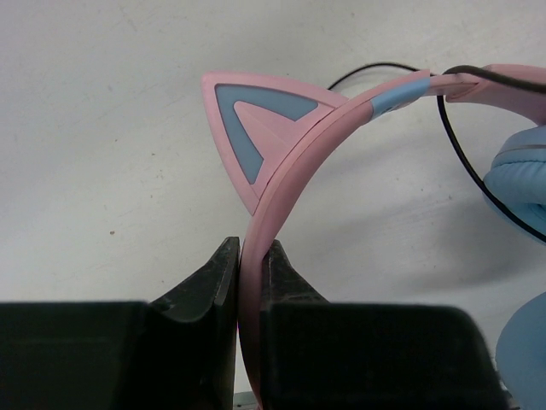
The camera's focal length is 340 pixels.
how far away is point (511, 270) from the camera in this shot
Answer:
253 mm.
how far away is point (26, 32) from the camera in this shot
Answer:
359 mm.
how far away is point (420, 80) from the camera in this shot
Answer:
119 mm.
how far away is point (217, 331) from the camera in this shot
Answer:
63 mm.
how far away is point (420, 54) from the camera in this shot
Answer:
247 mm.
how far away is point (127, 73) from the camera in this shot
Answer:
329 mm.
